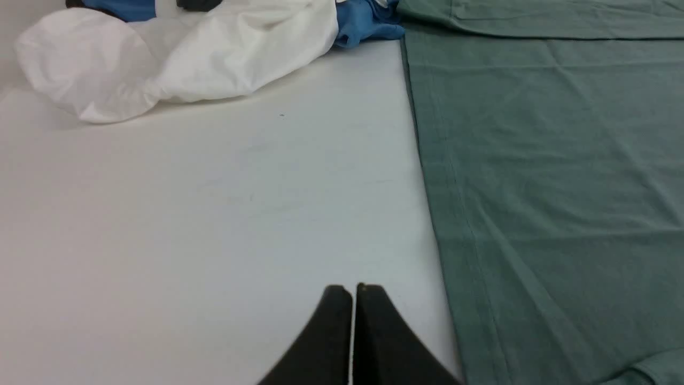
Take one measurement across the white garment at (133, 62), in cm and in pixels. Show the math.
Actual span ≈ 26.4 cm
Endpoints: (21, 69), (325, 52)
Span in the image = √((325 − 21)² + (69 − 52)²) = 304 px
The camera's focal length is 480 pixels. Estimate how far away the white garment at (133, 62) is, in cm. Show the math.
Depth = focal length × actual span ÷ span in the image = 480 × 26.4 ÷ 304 = 41.7 cm
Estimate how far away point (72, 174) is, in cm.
35.2
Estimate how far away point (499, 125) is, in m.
0.37
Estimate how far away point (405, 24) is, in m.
0.52
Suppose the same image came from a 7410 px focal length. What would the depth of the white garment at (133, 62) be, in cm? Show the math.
Depth = focal length × actual span ÷ span in the image = 7410 × 26.4 ÷ 304 = 643.5 cm
